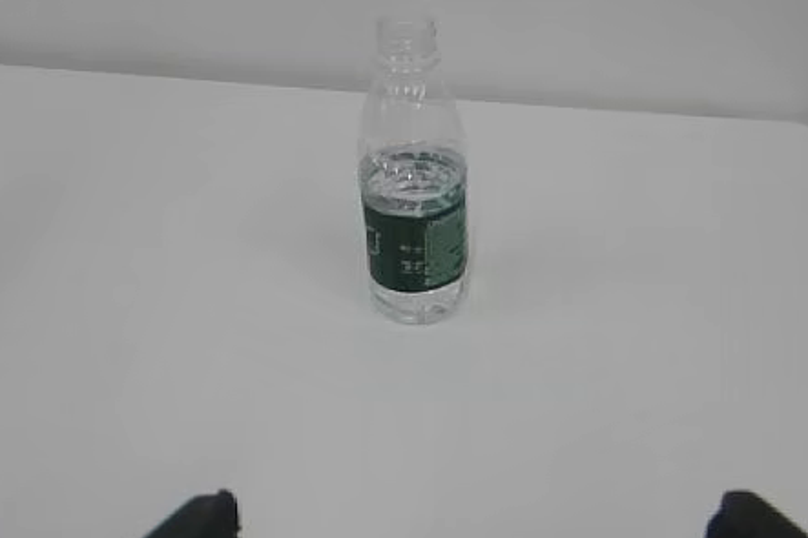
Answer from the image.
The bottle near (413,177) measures 5.8 centimetres across.
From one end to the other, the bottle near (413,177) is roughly 17.4 centimetres.
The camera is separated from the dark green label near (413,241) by 49.3 centimetres.
